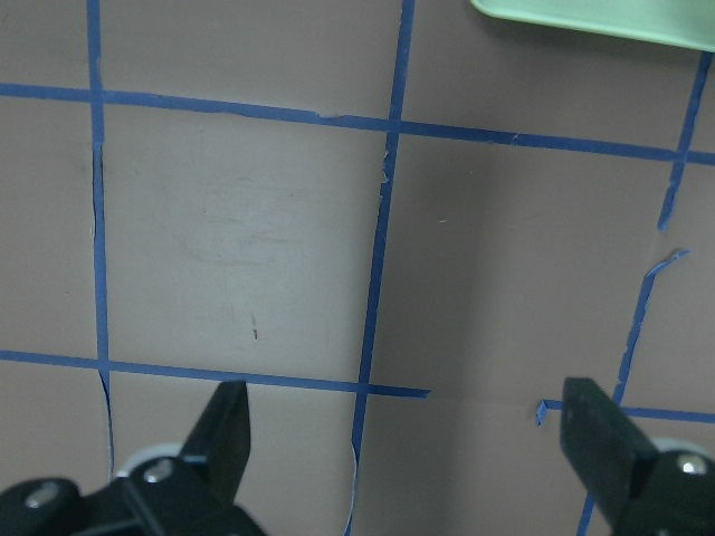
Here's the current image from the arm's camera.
**Question:** Let me know the depth of the spot at 502,85.
**Answer:** I'd estimate 41.5 centimetres.

**Question:** How far off is the spot at 669,60 from whoever took this picture?
**Answer:** Maybe 41.1 centimetres.

**Question:** Quick one: depth of the spot at 563,41?
**Answer:** Approximately 40.7 centimetres.

**Question:** What is the distance between the spot at 563,41 and the spot at 502,85, measured point to point?
**Answer:** Somewhere around 5.6 centimetres.

**Question:** Distance of the spot at 619,235 from the lens?
**Answer:** 44.8 centimetres or so.

**Question:** Estimate how far from the lens the spot at 302,107 is.
**Answer:** About 41.8 centimetres from the camera.

